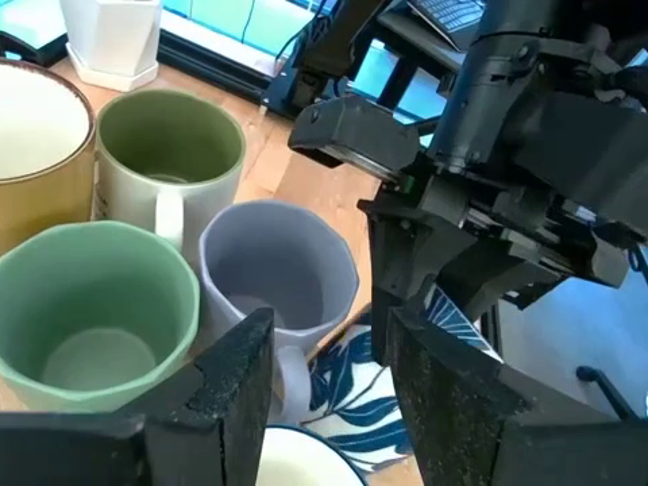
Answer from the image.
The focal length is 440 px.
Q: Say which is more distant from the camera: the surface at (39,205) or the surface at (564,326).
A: surface at (564,326)
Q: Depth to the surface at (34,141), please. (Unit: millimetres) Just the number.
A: 214
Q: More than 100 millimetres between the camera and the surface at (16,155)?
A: Yes
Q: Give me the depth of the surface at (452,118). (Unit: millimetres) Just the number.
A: 224
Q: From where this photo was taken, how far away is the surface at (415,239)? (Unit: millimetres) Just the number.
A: 209
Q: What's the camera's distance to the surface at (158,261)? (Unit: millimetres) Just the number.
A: 227
